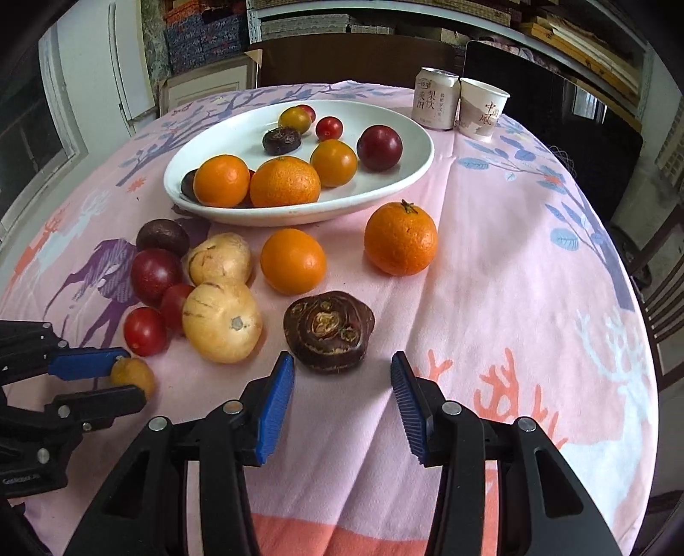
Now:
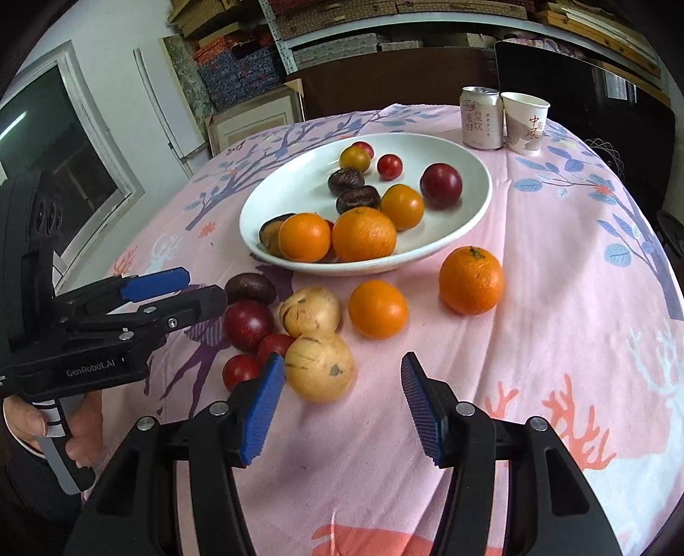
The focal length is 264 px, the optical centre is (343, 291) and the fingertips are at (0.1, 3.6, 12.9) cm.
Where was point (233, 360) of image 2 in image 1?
[134, 313]
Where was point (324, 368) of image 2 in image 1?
[223, 319]
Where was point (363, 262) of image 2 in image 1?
[278, 208]
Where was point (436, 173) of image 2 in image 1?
[376, 134]
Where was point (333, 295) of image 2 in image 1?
[245, 243]
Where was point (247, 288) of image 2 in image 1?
[157, 235]
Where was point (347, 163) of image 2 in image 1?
[286, 123]
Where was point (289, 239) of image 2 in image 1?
[204, 182]
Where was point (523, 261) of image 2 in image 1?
[462, 228]
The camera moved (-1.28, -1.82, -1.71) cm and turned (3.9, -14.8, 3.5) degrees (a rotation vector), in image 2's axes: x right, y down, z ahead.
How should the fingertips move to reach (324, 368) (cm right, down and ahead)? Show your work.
Match in image 1: (223, 319)
Lens distortion: small
With the camera's turn undone = (223, 319) rotated by (-3.9, 14.8, -3.5) degrees = (300, 339)
Shift in y = 339 - 368 = -29 px
Pixels from centre = 339 - 291 = 48 px
Depth = (focal length × move down - pixels from centre × move ahead) / shift = (264 × (-1.82) - 48 × (-1.71)) / (-29) = (-480.48 - (-82.08)) / (-29) = -398.4 / (-29) = 13.7 cm
Right of the camera = (x - centre x) × depth / focal length = (324 - 343) × 13.7 / 264 = -1.0 cm
Down from the camera = (y - centre y) × depth / focal length = (368 - 291) × 13.7 / 264 = 4.0 cm
From the fingertips = (right, down, depth) - fingertips = (-1.0, 4.0, 13.7) - (0.1, 3.6, 12.9) = (-1.1, 0.4, 0.8) cm
Between the fingers? maybe
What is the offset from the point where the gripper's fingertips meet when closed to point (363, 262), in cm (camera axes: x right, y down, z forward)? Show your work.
Match in image 1: (278, 208)
Lens distortion: too large to triangulate
Depth ≈ 16.6 cm
Right of the camera = (x - centre x) × depth / focal length = (363 - 343) × 16.6 / 264 = 1.3 cm
Down from the camera = (y - centre y) × depth / focal length = (262 - 291) × 16.6 / 264 = -1.8 cm
From the fingertips = (right, down, depth) - fingertips = (1.3, -1.8, 16.6) - (0.1, 3.6, 12.9) = (1.2, -5.4, 3.7) cm
Between the fingers? no
